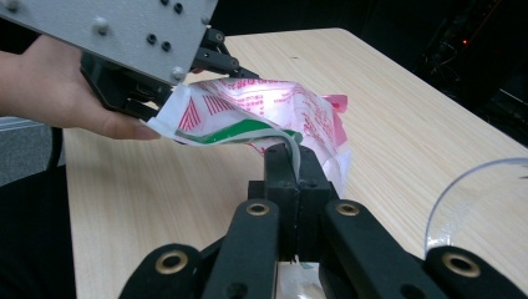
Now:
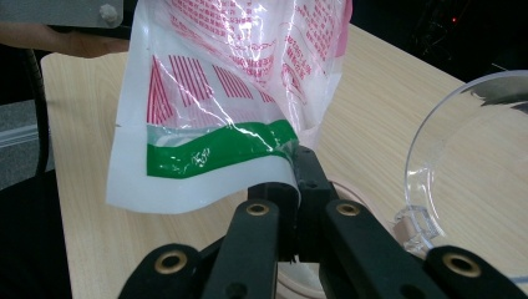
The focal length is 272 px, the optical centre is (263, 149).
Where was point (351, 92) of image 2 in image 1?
[364, 117]
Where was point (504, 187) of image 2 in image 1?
[511, 230]
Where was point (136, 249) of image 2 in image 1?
hidden
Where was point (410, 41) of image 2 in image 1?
[420, 60]
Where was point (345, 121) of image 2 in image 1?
[356, 147]
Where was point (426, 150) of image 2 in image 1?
[450, 211]
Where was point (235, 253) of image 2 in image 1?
on the gripper
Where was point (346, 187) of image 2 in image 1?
hidden
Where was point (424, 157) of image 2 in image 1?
[447, 218]
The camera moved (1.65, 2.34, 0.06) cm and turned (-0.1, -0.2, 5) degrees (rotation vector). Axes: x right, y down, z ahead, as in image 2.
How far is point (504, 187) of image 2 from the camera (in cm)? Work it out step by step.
Same point in image 1: (511, 230)
Lens distortion: small
With the camera's turn undone = (511, 230) rotated by (0.1, 0.2, -5) degrees = (519, 208)
Parallax in y = 208 - 187 = 21 px
Pixels from centre = 208 - 149 = 59 px
Depth = (focal length · move down - pixels from centre · move ahead) / parallax = (272 · 2.34 - 59 · 0.06) / 21 = (636.48 - 3.54) / 21 = 632.94 / 21 = 30.1 cm
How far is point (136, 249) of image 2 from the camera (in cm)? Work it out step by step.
Same point in image 1: hidden, so can't triangulate
Depth ≈ 22.0 cm
